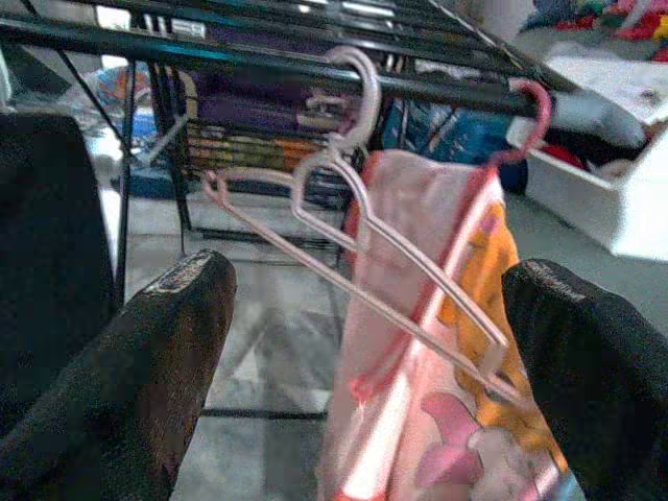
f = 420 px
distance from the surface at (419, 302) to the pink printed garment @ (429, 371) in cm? 6.6 centimeters.
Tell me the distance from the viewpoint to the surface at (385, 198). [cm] 42.4 centimeters.
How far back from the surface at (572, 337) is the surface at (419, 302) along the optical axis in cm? 28.8 centimeters.
